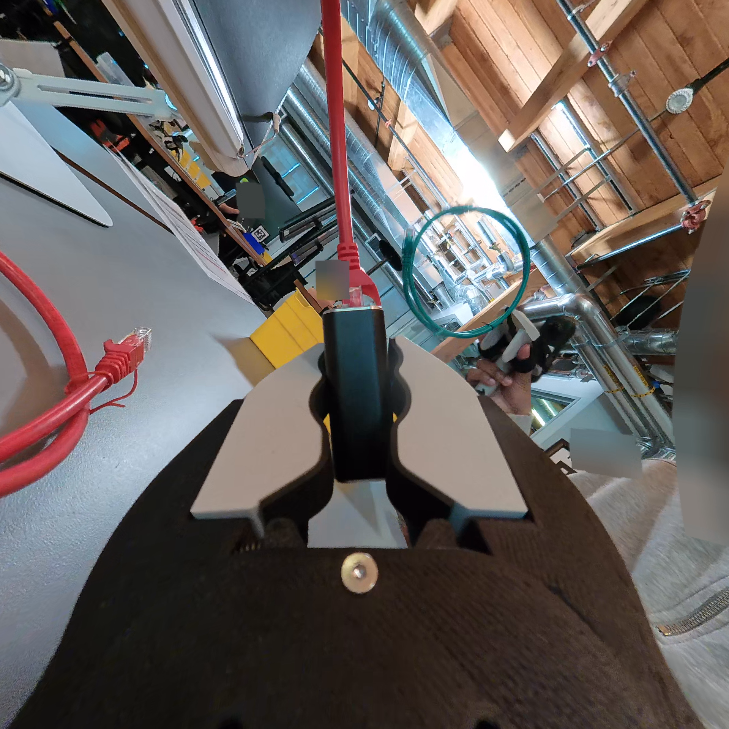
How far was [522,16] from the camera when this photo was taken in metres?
2.313

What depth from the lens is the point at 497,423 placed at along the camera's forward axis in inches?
3.29

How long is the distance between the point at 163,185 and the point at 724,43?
5.456 metres

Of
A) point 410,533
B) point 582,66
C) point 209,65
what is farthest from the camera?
point 582,66

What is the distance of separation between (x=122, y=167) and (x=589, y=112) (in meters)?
3.270

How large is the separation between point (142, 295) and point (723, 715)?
0.516 m

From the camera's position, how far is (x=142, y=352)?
0.160 m

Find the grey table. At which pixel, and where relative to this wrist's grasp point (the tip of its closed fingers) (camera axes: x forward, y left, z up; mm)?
(177, 315), offset (139, 171, 36)

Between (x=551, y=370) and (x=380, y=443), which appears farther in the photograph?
(x=551, y=370)

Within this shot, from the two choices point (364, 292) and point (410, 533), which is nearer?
point (364, 292)

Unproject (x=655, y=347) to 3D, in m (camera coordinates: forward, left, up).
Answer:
(2.343, -2.227, 0.129)

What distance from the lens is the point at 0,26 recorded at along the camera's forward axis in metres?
2.128

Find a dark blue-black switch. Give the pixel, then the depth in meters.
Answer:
(355, 394), 0.102 meters

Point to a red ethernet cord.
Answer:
[335, 130]

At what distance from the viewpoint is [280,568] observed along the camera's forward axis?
0.050m

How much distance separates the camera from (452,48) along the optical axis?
2895mm

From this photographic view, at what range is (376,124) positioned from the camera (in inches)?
185.35

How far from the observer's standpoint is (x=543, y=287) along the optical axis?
3.285 meters

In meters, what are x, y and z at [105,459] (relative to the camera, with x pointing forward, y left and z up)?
(0.121, 0.102, -0.038)

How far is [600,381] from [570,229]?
1.551 metres
